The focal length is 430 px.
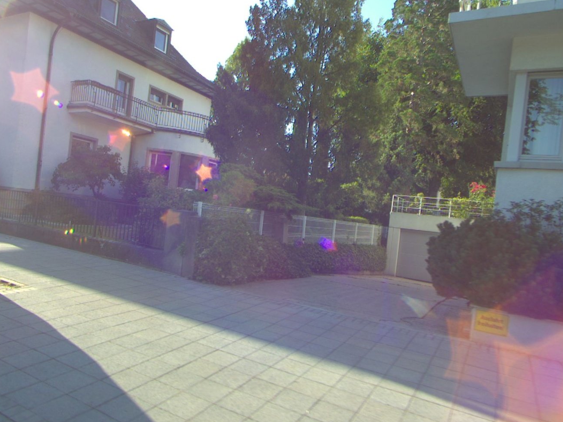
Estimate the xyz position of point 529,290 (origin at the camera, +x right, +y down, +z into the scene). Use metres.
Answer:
(2.90, 0.90, 5.27)

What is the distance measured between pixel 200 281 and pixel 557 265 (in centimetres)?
506

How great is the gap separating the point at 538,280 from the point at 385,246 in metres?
15.4

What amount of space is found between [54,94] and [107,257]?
36.0ft

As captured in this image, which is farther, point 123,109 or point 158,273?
point 123,109

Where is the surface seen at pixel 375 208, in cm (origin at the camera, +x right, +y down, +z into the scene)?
(475, -10, 2232)

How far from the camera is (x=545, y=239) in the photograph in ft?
20.8

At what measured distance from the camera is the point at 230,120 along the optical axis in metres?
13.0

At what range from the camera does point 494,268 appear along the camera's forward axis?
5.25 metres

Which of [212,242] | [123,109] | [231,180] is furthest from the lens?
[123,109]

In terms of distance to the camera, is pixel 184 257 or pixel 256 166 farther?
pixel 256 166

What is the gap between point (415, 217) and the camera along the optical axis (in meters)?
19.8

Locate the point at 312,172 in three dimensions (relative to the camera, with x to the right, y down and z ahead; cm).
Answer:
(98, -121, 1419)

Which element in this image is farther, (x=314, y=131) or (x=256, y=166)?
(x=314, y=131)

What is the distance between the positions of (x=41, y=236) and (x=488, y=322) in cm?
896

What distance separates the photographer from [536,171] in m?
7.89

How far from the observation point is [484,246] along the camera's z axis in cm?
580

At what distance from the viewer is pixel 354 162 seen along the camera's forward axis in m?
15.2

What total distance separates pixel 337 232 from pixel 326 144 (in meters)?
2.97

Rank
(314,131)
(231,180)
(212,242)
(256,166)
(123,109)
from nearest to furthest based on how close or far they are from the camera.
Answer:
(212,242) < (231,180) < (256,166) < (314,131) < (123,109)

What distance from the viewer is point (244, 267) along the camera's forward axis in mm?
7758

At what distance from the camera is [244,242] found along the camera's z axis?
7362mm

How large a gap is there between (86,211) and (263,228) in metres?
7.62
